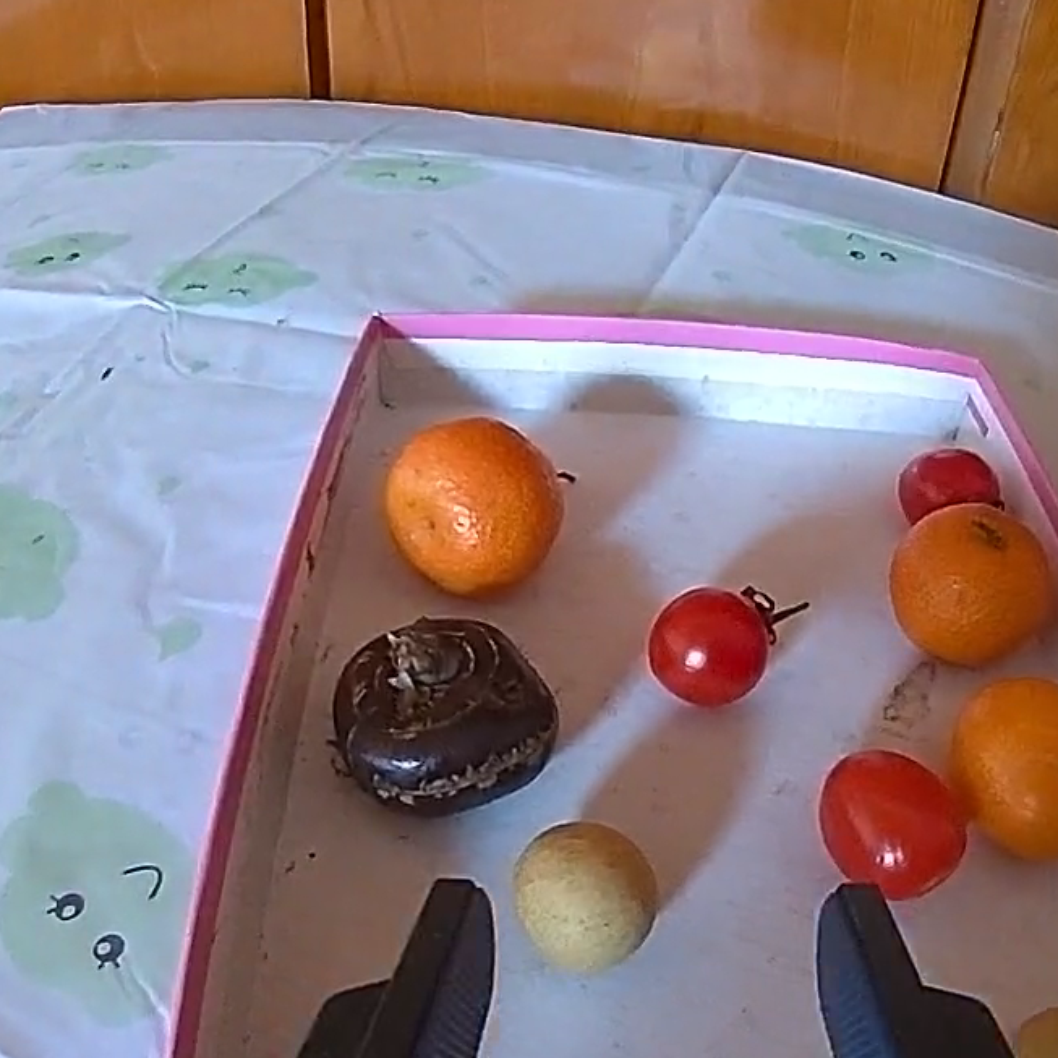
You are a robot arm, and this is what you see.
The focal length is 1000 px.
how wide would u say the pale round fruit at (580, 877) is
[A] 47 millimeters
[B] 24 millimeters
B
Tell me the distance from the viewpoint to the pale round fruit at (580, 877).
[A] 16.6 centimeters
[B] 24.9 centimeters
A
